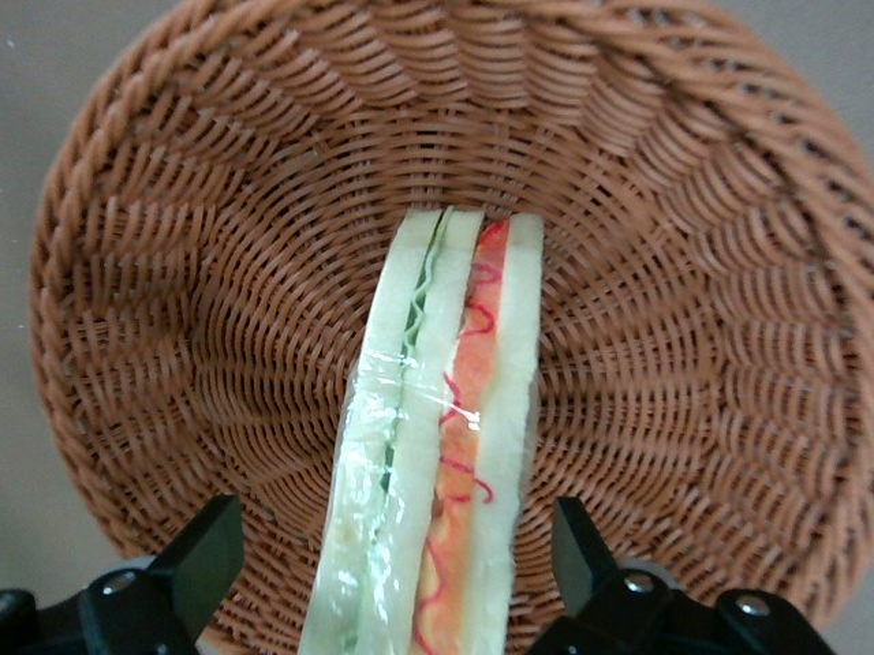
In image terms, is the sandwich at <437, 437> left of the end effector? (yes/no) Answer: No.
